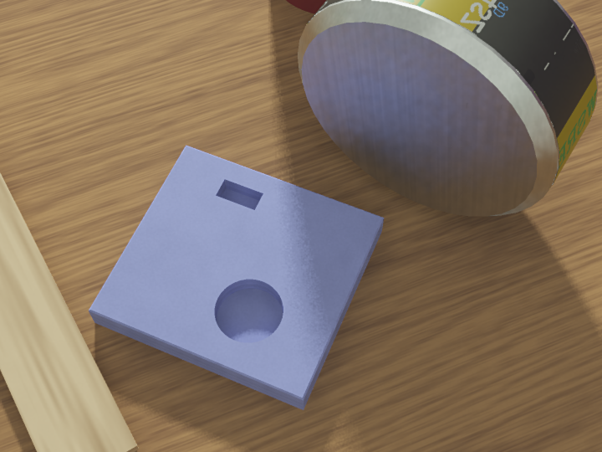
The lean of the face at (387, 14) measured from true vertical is 42°.
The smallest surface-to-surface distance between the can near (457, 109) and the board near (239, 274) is 1.3 cm.
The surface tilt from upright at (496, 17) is 74°.
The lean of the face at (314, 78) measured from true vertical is 0°.
